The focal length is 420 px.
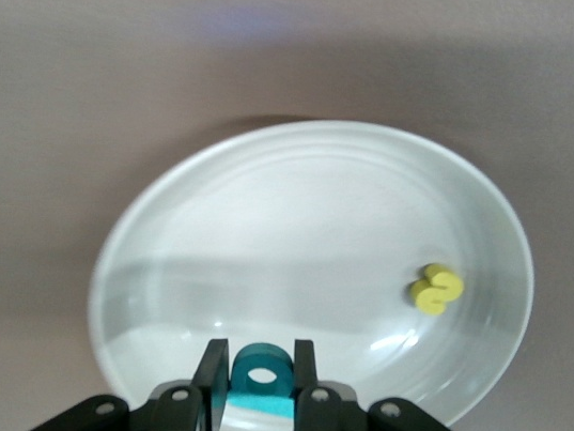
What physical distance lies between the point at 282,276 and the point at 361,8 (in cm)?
12.1

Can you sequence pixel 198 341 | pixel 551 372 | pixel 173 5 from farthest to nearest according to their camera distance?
pixel 551 372
pixel 198 341
pixel 173 5

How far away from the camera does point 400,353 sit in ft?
0.74

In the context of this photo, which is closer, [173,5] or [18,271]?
[173,5]

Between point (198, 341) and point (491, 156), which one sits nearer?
point (491, 156)

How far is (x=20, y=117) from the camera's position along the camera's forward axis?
166 mm

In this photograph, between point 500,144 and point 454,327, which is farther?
point 454,327

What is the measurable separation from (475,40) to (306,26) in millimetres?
68

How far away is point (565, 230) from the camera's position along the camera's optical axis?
0.664ft

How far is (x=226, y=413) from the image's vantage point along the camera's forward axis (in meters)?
0.23

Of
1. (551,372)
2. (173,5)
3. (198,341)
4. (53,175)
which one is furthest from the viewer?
(551,372)

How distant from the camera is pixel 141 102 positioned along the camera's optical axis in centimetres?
16.6

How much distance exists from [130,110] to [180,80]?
24mm

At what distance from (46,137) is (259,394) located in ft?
0.44

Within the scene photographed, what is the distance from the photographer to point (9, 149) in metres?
0.17

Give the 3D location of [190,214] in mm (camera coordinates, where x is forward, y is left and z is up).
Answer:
(180, 42, 1)

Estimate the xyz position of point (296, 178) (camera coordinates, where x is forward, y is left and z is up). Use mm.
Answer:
(178, -4, 16)

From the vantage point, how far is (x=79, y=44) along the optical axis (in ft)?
0.51

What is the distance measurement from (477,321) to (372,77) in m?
0.13

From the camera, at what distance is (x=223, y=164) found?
166mm

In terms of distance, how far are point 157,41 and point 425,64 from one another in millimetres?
106

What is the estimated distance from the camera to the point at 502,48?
16.4cm

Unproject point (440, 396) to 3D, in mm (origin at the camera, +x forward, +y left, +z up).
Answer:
(225, -84, -99)
